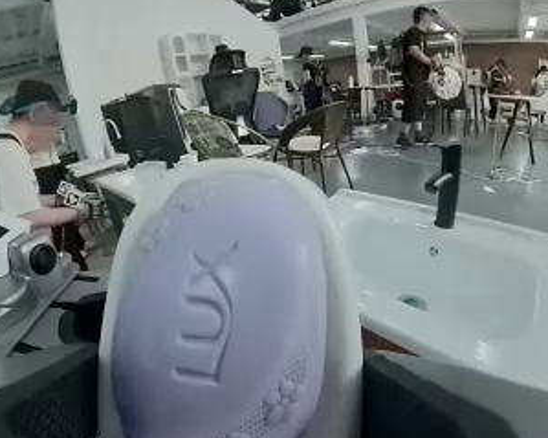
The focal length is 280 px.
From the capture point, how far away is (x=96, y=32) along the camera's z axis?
2.452 meters

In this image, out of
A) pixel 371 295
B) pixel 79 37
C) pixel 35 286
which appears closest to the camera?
pixel 35 286

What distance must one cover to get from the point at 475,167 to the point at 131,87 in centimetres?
400.6

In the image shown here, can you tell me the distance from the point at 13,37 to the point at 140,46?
2.275 meters

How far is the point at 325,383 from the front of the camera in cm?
6.6

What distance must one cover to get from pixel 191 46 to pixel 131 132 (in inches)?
79.02

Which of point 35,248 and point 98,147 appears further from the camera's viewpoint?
point 98,147

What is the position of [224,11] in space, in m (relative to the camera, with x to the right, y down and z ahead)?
(-0.747, -3.593, 4.098)

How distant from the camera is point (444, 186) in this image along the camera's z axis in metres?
0.543

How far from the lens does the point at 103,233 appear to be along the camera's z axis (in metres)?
2.498

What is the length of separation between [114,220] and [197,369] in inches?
70.66

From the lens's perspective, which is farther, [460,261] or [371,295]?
[460,261]

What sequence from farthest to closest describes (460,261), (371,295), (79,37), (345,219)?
(79,37)
(345,219)
(460,261)
(371,295)

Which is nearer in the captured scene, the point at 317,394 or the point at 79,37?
the point at 317,394

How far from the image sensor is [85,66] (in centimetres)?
226.1

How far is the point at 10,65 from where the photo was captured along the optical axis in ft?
10.918

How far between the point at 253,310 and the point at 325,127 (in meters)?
1.785

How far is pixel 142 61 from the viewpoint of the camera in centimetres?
316.6

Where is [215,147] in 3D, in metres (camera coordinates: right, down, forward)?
(-0.300, -0.375, 1.400)

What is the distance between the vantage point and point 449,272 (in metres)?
0.516

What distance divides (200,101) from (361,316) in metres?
4.278

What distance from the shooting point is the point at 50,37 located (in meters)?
3.035

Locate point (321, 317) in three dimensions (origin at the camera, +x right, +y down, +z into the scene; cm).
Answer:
(1.3, 2.5, 7.0)
